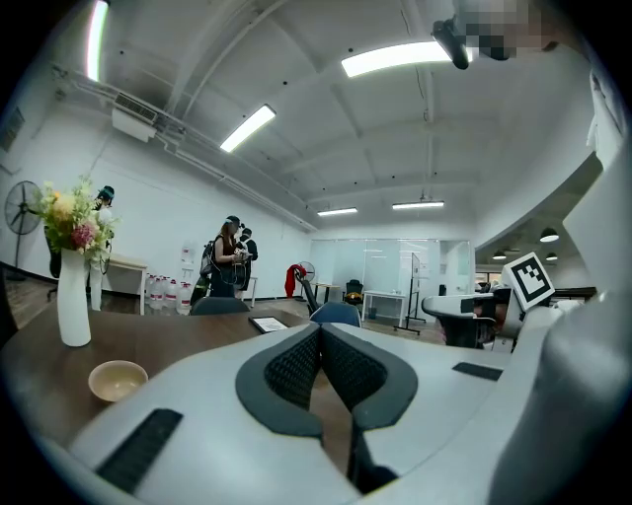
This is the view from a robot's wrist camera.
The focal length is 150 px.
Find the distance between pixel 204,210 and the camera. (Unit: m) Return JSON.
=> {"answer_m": 2.702}
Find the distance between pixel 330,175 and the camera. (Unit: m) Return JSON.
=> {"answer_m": 3.807}
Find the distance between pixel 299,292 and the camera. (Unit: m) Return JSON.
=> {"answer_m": 5.146}
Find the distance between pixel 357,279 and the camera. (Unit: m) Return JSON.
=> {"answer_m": 4.485}
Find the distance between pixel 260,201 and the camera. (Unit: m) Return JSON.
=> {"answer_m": 3.603}
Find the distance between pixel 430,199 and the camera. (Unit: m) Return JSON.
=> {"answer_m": 3.678}
